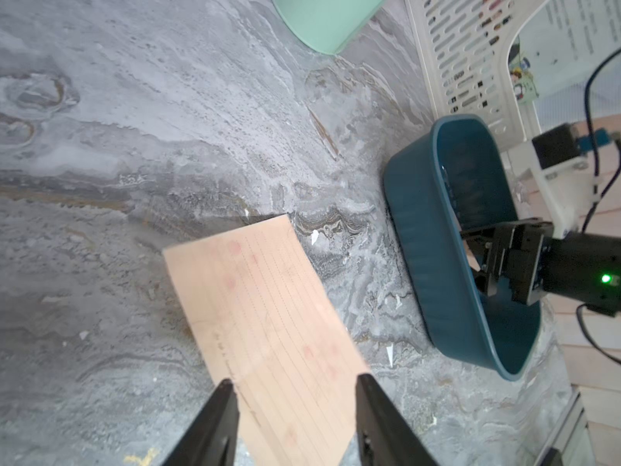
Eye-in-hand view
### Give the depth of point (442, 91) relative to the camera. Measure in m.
about 0.369 metres

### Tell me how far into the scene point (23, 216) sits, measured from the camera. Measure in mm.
about 117 millimetres

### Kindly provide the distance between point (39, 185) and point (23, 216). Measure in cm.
about 1.6 centimetres

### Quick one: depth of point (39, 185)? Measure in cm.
about 12.2 centimetres

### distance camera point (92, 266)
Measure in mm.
about 129 millimetres

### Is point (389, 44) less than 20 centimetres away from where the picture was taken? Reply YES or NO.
NO

